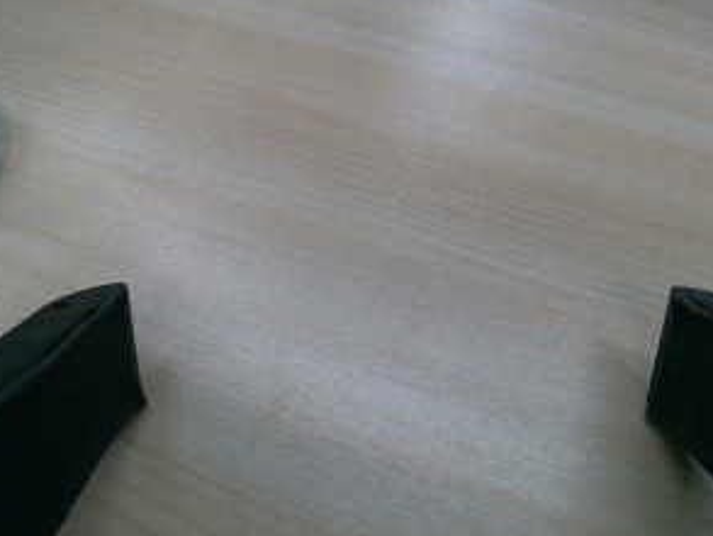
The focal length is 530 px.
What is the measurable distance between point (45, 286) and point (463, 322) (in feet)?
0.299

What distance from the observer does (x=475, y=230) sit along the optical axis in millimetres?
123

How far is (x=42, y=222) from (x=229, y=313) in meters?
0.051

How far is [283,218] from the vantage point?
123 millimetres

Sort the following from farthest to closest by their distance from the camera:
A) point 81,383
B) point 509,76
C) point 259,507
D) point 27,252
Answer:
point 509,76 > point 27,252 > point 259,507 > point 81,383

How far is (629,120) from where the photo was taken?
13.9 centimetres

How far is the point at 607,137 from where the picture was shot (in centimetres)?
13.6

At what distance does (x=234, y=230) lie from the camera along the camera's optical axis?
0.398ft

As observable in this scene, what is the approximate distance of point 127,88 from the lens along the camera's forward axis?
140mm

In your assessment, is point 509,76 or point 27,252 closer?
point 27,252

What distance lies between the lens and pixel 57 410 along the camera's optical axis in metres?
0.065

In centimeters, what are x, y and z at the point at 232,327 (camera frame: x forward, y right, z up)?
(11.1, -2.6, -1.3)

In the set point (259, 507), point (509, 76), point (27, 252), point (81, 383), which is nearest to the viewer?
point (81, 383)

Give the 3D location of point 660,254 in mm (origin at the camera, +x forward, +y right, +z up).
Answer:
(121, 69, 3)

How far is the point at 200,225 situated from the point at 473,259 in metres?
0.063

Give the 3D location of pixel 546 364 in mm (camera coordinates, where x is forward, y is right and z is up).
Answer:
(110, 39, -20)

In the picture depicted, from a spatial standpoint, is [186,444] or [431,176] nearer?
[186,444]

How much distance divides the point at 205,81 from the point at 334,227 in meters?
0.058

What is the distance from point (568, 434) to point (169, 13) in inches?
6.03

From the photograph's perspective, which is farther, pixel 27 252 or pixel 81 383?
pixel 27 252

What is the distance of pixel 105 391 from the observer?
75 mm

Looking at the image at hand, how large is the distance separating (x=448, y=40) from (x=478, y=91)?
21 mm

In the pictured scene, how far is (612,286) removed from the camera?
0.386ft
